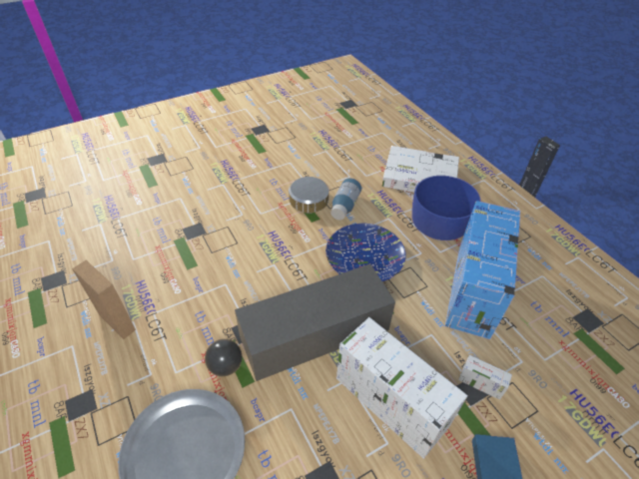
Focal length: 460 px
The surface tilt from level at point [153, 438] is 0°.
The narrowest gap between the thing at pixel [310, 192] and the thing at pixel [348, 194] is 0.5 inches.
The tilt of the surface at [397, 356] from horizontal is 0°.
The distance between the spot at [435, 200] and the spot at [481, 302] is 13.3 inches.
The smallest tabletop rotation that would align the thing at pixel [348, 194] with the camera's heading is 20°.
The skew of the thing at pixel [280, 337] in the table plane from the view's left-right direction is 24°.
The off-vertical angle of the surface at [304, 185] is 90°.
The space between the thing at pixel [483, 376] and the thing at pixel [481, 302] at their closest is 2.6 inches.
